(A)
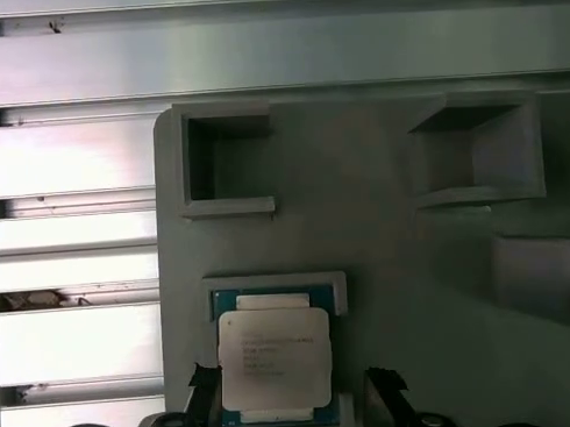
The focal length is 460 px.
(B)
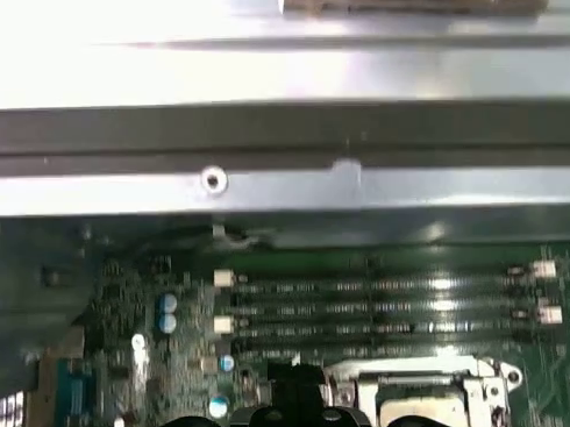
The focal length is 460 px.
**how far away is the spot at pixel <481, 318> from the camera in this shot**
227 millimetres

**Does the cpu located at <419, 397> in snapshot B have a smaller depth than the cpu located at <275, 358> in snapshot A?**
No

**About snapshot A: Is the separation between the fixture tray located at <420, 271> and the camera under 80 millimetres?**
No

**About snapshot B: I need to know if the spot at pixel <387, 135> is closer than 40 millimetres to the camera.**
No

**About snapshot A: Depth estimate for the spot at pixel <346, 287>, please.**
182 millimetres

